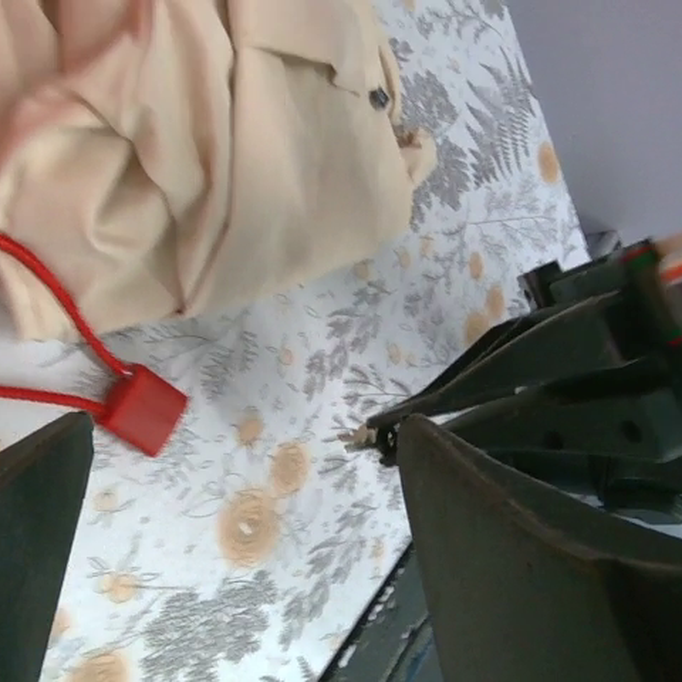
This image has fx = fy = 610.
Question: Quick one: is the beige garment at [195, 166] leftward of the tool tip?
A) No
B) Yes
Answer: B) Yes

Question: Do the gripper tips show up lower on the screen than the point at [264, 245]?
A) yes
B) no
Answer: A) yes

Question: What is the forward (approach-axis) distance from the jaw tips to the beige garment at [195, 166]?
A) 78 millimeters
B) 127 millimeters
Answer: B) 127 millimeters

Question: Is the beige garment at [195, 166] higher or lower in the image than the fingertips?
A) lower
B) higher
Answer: B) higher

